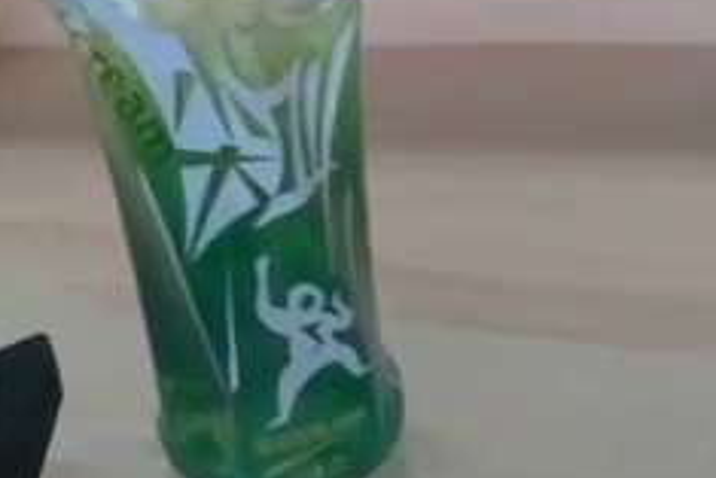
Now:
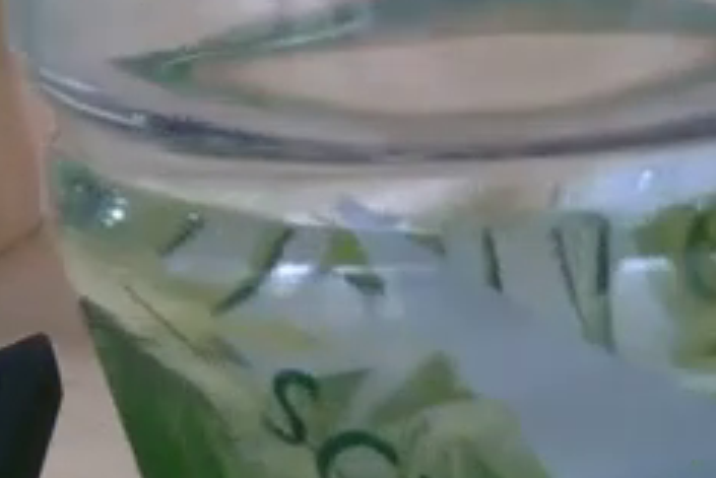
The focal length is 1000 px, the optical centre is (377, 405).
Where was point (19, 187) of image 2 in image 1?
out of view
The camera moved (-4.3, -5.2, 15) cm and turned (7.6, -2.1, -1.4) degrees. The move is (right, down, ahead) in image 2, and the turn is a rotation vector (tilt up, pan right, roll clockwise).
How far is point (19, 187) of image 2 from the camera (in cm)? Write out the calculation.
Match in image 1: out of view, so can't triangulate
Depth ≈ 50.3 cm
